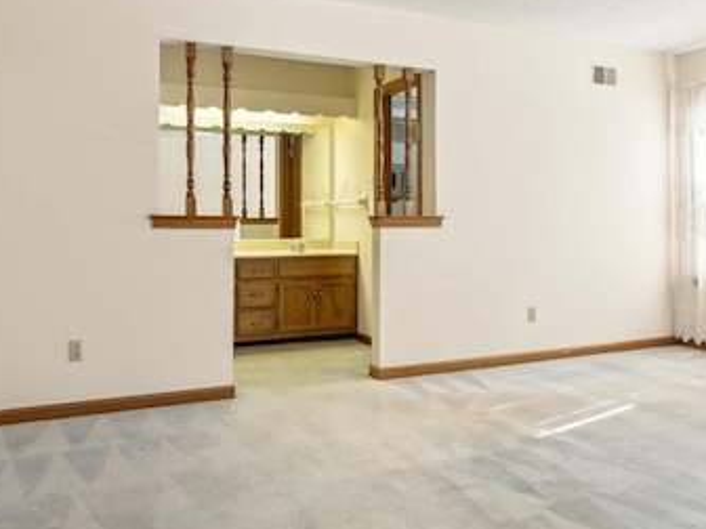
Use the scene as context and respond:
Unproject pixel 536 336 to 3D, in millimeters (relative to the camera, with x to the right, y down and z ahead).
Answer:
(1439, 553, 4929)

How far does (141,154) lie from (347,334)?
289cm

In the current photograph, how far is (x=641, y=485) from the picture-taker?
259 cm

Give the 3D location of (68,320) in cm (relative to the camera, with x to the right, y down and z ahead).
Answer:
(-158, 30, 351)

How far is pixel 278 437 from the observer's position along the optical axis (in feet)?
10.5

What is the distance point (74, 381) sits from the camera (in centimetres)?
355

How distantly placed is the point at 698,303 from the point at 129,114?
4.71 m

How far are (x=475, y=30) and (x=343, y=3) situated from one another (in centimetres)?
109

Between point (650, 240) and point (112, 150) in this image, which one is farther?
point (650, 240)

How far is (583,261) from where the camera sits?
16.7ft

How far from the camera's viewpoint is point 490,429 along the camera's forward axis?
130 inches

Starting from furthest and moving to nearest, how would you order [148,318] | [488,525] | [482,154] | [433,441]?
[482,154], [148,318], [433,441], [488,525]

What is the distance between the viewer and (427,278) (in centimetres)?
449

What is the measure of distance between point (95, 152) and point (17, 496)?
1.86 meters

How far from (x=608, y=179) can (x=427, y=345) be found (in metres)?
2.16

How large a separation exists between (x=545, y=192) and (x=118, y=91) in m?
3.21

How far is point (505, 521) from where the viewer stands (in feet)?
7.51

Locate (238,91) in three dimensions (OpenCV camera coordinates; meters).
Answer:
(-0.99, -1.52, 5.34)

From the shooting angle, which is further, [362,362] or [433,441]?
[362,362]

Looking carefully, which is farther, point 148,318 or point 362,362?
point 362,362

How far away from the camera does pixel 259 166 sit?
6.13 meters

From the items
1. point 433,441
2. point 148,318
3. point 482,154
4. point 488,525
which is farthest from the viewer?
point 482,154

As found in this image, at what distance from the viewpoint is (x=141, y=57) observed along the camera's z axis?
360 cm
